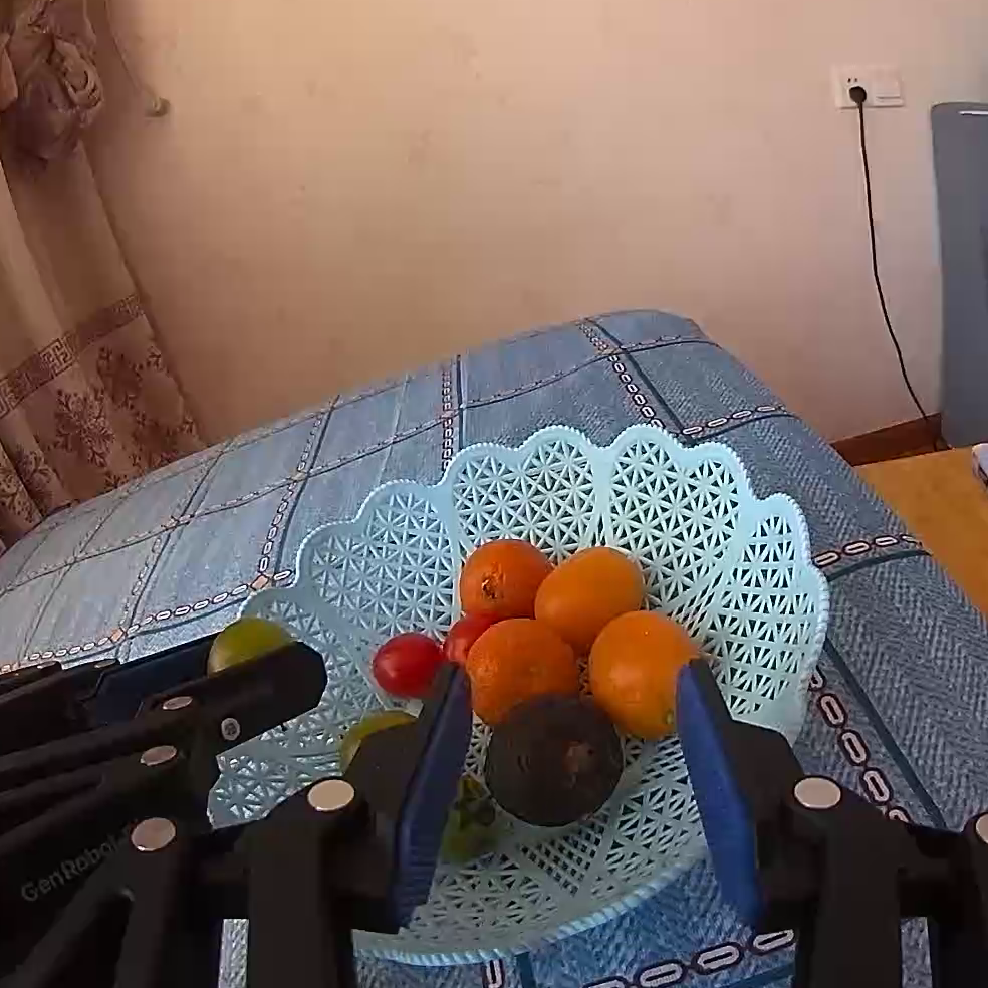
- Would the dark brown wrinkled fruit near x=553, y=765 need a longer hook than the wall socket to pull it in to the camera?
- No
- To set a sponge in the opposite half of the image from the wall socket, should the robot put it in the right or left half?
- Left
- Pushing it toward the image centre, which direction does the wall socket go: left or right?
- Left
- If the green fruit near x=246, y=638 and the wall socket were lined up directly in front of the lens without changing how far each is from it, which would be at least partly hidden, the green fruit near x=246, y=638 or the wall socket?
- The wall socket
- Which vertical line of a 3x3 composition grid lies closer to the green fruit near x=246, y=638: left or right?
- Left
- With x increasing toward the image's left edge, which of the green fruit near x=246, y=638 or the dark brown wrinkled fruit near x=553, y=765 has the larger x?
- The green fruit
